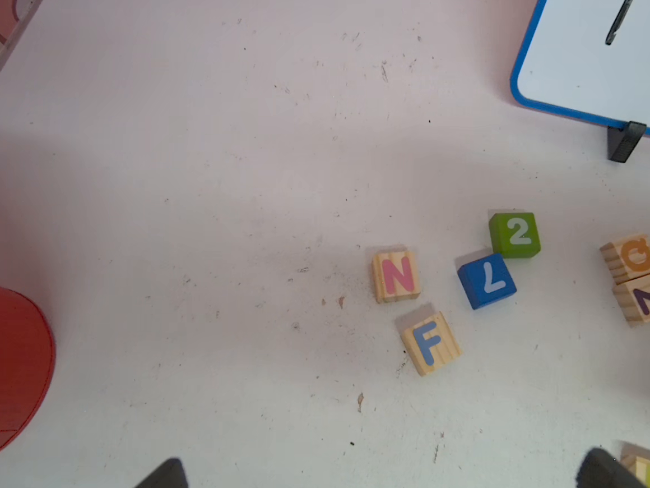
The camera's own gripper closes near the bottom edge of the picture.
Quick one: is the blue letter seen at column 423, row 341 leftward of the tool tip? Yes or no?
no
What forward advance puts the fingertips level with the blue letter seen at column 423, row 341? Answer in m. Just the number.
0.135
